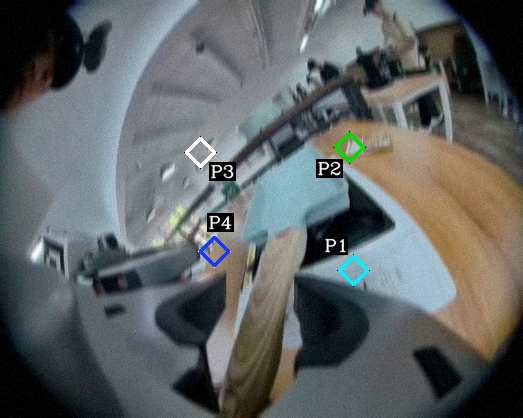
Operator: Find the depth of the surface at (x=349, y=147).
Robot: Somewhere near 1.1 ft.
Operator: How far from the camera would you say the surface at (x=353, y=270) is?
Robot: Its depth is about 0.3 ft.
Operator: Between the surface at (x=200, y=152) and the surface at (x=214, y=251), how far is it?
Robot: My estimate is 20.7 ft.
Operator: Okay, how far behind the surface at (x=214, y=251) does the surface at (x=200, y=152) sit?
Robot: by 15.5 ft
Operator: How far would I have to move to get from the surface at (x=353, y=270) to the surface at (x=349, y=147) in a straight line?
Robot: Somewhere around 1.4 ft.
